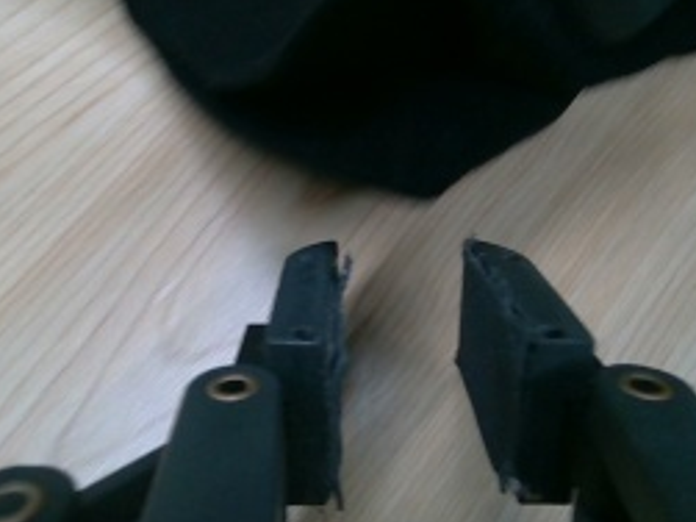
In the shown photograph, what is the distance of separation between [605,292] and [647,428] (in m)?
0.07

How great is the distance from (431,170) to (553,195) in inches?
1.10

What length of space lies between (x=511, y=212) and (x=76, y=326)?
9.3cm

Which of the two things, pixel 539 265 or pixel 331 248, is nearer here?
pixel 331 248

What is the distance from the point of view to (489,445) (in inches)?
3.37

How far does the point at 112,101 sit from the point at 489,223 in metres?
0.09

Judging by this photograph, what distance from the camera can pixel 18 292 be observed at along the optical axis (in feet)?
0.39

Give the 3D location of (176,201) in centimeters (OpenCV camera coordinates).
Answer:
(-3.7, -1.3, 12.9)

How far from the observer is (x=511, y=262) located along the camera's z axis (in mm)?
90

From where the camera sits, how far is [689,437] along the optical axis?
0.06 m

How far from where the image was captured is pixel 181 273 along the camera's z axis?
122mm

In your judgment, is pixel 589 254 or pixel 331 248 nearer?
pixel 331 248

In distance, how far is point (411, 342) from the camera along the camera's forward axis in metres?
0.12

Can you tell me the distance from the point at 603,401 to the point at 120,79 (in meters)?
0.12

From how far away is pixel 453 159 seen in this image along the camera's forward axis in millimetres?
136

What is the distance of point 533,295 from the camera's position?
0.265 ft

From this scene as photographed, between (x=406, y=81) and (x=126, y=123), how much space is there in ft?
0.21

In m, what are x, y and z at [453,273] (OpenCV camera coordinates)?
(0.022, 0.003, 0.126)

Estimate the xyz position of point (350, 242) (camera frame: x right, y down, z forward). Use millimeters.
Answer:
(1, -4, 127)

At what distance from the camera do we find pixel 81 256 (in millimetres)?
122

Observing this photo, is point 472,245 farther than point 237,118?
No
